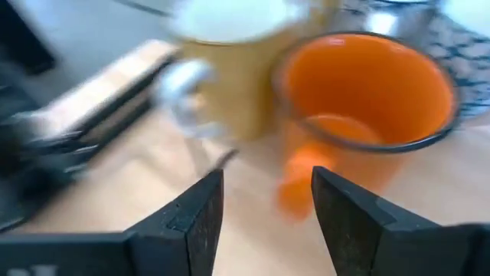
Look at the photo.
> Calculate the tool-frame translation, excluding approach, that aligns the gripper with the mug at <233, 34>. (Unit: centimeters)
It's 1.8 cm to the left and 6.2 cm up in the gripper's frame.
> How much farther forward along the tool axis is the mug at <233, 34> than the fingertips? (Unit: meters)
0.074 m.
